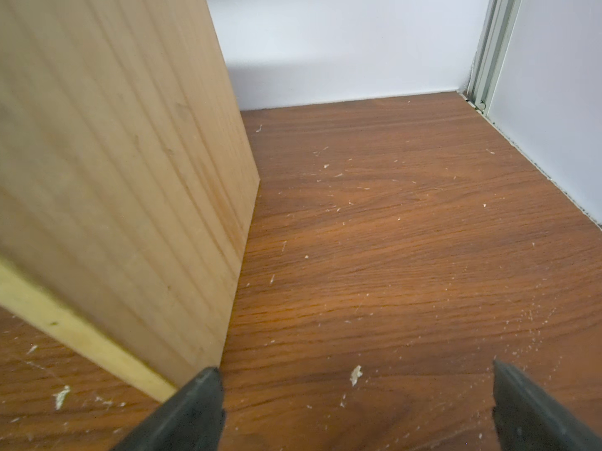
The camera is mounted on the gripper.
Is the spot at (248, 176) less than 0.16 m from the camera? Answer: no
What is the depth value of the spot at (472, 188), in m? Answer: Roughly 0.284 m from the viewpoint.
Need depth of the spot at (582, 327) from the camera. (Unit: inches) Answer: Maybe 6.7 in.
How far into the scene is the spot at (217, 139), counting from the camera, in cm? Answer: The camera is 22.4 cm from the spot at (217, 139).
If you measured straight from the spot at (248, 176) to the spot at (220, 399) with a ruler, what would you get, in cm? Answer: I get 20.7 cm.
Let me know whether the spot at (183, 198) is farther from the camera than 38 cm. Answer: no
